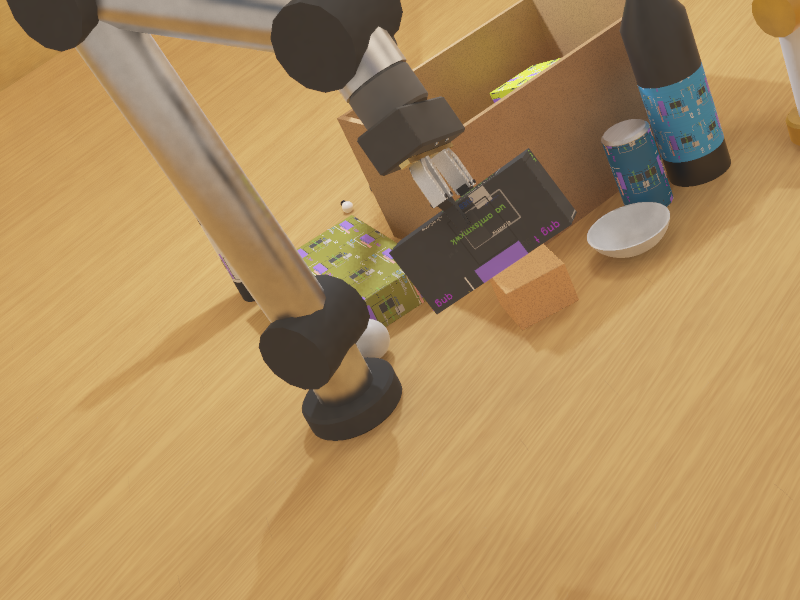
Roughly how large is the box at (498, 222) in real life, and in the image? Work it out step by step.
Physical size ≈ 18.0 cm
Edge pixels: (413, 284), (554, 182)
Size in the image = sqrt((554 - 413)^2 + (284 - 182)^2) = 174 px
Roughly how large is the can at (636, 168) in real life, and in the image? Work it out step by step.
Physical size ≈ 11.1 cm
Edge pixels: (621, 122), (648, 201)
Size in the image = sqrt((648 - 621)^2 + (201 - 122)^2) = 83 px
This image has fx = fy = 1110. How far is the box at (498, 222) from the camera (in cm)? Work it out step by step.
Depth = focal length * physical size / size in the image = 1110 * 18.0 / 174 = 114.8 cm
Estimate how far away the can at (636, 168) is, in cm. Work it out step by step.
Depth = focal length * physical size / size in the image = 1110 * 11.1 / 83 = 148.4 cm
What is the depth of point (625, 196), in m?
1.506
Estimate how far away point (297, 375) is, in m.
1.339
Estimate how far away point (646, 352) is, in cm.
126.6
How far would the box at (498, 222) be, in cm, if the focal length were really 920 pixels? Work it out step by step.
Depth = focal length * physical size / size in the image = 920 * 18.0 / 174 = 95.2 cm
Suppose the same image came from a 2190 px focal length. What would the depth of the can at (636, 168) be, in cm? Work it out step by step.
Depth = focal length * physical size / size in the image = 2190 * 11.1 / 83 = 292.9 cm
